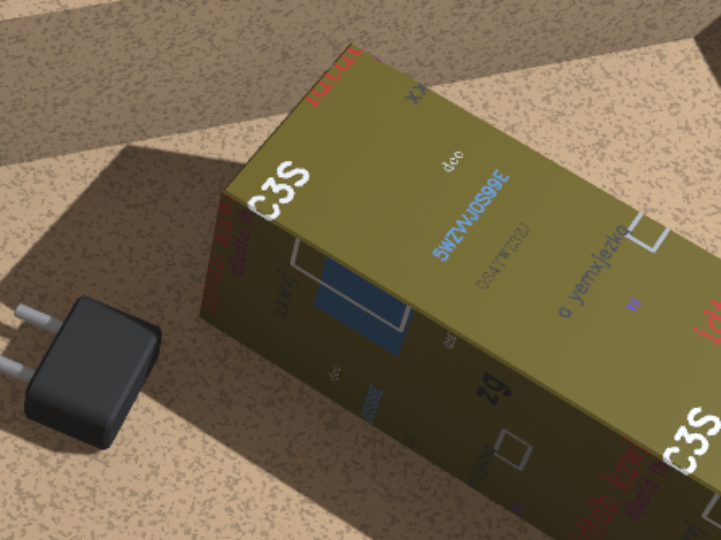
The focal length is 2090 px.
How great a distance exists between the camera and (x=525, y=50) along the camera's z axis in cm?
71.3

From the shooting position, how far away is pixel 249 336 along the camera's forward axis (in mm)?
636

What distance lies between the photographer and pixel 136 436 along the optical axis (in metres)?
0.619

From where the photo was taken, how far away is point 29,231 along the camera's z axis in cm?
65.3

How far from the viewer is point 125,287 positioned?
2.122 ft

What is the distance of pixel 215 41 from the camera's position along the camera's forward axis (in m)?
0.649

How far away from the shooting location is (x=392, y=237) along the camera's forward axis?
0.590 meters

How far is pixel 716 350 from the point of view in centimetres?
58.6

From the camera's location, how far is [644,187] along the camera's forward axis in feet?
2.302
